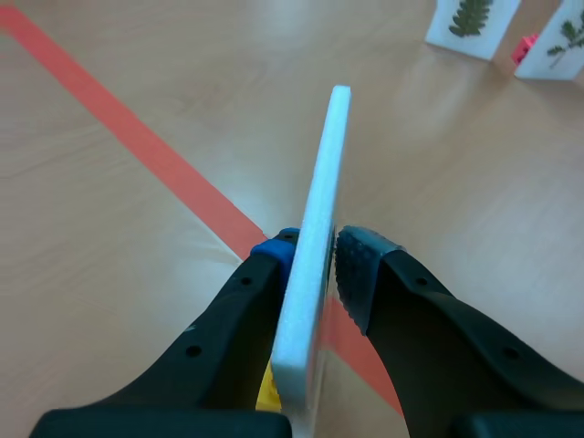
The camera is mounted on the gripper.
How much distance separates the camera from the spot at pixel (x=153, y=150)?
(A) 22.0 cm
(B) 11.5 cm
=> (A)
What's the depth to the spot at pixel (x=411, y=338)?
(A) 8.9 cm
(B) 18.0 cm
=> (A)
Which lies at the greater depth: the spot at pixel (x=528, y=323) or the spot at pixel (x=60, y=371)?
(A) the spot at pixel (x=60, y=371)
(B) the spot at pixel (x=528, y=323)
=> (B)
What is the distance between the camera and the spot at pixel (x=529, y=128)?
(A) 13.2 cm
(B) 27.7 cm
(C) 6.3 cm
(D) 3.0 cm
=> (B)
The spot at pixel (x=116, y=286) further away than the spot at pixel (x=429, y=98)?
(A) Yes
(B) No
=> (B)
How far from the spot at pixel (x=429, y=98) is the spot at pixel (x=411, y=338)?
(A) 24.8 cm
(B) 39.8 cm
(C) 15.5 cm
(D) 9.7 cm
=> (A)
